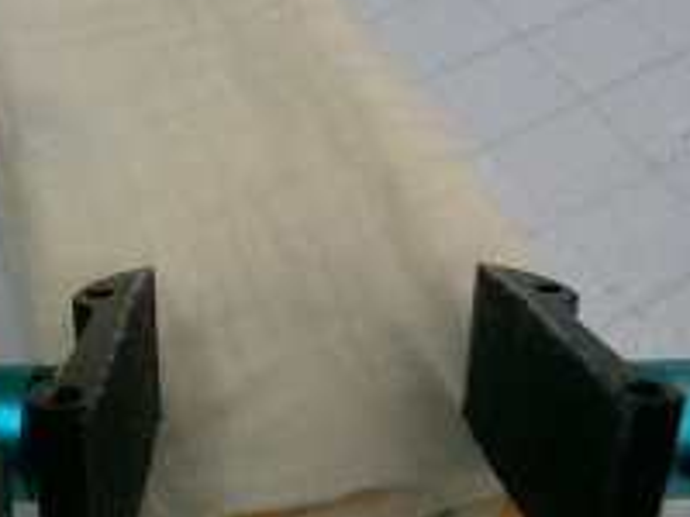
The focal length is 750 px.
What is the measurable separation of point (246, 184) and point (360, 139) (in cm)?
2.1

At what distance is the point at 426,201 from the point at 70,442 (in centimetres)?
7.5

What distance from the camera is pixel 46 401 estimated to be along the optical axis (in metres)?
0.065

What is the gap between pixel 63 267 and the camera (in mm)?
113

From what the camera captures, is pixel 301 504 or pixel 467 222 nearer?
pixel 301 504

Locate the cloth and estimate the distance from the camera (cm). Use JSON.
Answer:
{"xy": [198, 112], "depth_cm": 14.0}

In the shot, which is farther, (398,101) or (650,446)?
(398,101)

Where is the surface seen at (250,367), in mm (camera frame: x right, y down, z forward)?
(-13, 15, 104)

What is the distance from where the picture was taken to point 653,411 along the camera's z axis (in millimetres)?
69

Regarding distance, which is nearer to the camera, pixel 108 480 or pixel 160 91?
pixel 108 480

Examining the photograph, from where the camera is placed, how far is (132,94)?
142mm

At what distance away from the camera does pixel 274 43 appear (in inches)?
5.95

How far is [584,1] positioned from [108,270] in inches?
4.68

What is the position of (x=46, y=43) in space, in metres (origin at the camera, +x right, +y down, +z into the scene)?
(-0.060, -0.044, 0.146)

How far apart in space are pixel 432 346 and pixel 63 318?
5.5 centimetres

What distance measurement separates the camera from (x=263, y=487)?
0.093 metres

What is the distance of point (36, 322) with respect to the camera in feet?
0.368

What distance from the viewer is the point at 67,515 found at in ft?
0.209
